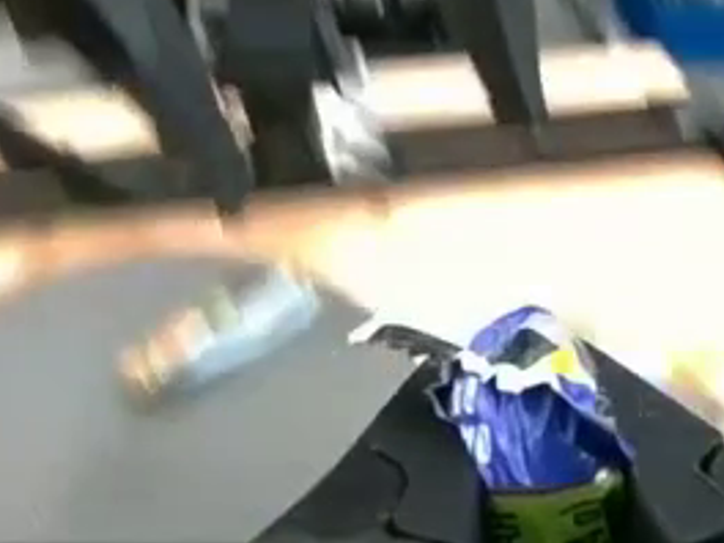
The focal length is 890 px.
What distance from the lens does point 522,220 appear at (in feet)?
2.19

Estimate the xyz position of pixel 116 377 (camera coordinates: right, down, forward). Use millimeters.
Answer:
(-150, 64, 564)

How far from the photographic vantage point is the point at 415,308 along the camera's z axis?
60.2 centimetres

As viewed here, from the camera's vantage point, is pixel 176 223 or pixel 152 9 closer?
pixel 152 9

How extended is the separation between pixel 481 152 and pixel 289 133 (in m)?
0.16

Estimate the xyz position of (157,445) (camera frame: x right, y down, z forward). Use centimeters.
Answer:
(-11.5, 9.8, 52.3)

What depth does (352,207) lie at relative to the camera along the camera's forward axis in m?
0.69

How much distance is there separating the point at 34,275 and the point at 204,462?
0.717 feet

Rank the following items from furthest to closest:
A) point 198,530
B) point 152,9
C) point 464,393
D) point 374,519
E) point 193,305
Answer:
point 193,305
point 198,530
point 152,9
point 464,393
point 374,519

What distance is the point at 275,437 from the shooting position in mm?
524

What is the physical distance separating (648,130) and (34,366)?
19.92 inches

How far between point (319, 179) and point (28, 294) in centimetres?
22.8

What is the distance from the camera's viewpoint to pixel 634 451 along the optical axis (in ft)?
0.24

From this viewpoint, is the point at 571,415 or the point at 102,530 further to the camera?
the point at 102,530

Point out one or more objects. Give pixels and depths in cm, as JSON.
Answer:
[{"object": "blue-wrapped granola bar", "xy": [525, 434], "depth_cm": 7.8}]

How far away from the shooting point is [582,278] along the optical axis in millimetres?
617

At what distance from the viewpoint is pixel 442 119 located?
75.2 cm

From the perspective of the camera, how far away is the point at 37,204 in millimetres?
686
